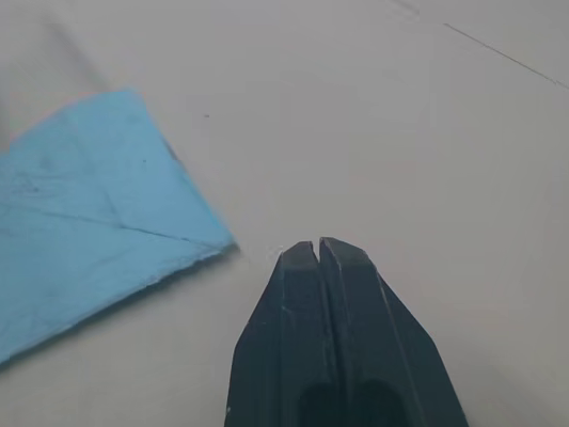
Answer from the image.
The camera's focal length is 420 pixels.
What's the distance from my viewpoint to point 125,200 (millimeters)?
approximately 125 millimeters
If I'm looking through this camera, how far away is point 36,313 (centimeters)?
approximately 10 centimeters
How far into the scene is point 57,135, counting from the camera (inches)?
approximately 6 inches
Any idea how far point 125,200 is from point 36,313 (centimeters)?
approximately 4 centimeters
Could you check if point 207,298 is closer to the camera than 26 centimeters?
yes
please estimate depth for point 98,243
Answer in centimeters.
approximately 12 centimeters
